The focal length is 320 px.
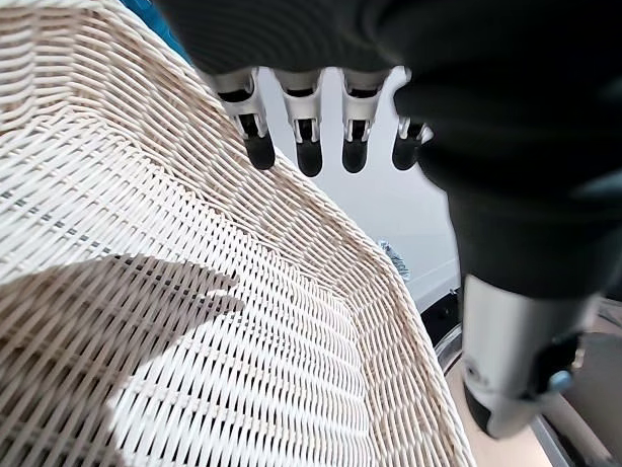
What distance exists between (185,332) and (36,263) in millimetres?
73

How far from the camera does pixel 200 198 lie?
250 mm

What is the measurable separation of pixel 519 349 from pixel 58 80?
0.819ft

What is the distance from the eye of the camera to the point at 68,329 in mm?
130

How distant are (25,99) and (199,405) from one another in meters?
0.181

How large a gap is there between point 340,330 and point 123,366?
187mm

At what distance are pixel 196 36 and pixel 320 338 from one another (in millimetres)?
227

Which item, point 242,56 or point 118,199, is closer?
point 242,56

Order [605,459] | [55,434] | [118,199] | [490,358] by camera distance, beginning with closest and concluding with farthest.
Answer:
[490,358], [55,434], [118,199], [605,459]

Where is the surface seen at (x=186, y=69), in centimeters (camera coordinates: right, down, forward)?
(-8.3, -10.9, 22.0)

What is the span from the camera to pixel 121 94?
21.5 centimetres

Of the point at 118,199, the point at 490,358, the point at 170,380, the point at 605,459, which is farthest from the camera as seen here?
the point at 605,459

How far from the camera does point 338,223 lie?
29.4cm

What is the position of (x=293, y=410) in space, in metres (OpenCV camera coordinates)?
(-0.011, 0.112, 0.193)

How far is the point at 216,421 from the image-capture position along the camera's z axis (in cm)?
15.3

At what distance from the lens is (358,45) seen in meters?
0.068

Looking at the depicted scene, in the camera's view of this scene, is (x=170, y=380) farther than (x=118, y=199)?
No

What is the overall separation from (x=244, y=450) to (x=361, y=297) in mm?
198

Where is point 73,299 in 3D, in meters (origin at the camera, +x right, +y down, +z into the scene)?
(-0.105, 0.029, 0.140)

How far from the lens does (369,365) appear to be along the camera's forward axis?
0.278m

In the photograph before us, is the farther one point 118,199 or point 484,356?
point 118,199

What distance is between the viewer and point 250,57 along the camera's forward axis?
0.078 meters

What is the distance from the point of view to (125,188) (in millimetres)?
198
